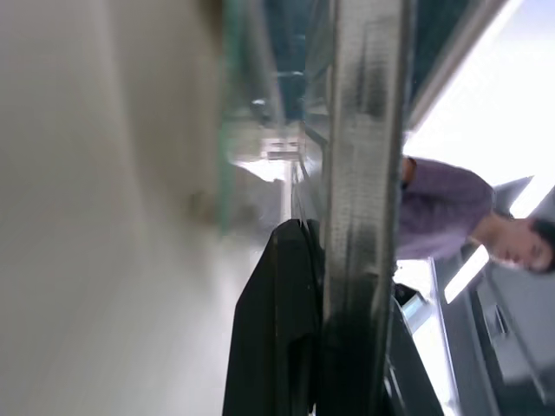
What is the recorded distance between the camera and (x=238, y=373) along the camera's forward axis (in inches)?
2.30

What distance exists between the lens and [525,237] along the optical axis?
93.7cm

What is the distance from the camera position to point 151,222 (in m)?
0.147

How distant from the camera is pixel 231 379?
58 mm

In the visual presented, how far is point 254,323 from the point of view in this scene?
0.203 ft

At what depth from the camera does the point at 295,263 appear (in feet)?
0.227

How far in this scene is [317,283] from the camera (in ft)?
0.212
